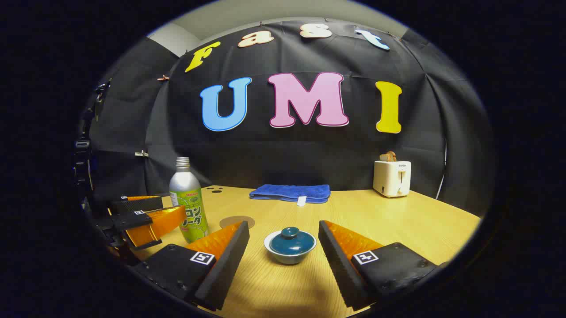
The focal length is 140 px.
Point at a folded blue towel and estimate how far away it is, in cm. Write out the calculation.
Position in the image: (290, 193)
Edges: (249, 194), (330, 194)
Size in the image = 330 - 249 = 81 px
Actual size: about 37.6 cm
Distance from the camera = focal length * actual size / size in the image = 140 * 37.6 / 81 = 65.0 cm
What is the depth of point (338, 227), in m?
0.12
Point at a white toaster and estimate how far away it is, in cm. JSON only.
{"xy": [391, 177], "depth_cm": 46.1}
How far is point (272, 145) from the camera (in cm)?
71.9
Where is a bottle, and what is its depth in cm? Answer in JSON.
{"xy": [188, 206], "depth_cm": 19.2}
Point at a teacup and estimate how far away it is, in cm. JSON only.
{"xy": [290, 246], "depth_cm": 16.9}
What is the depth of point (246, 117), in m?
0.69
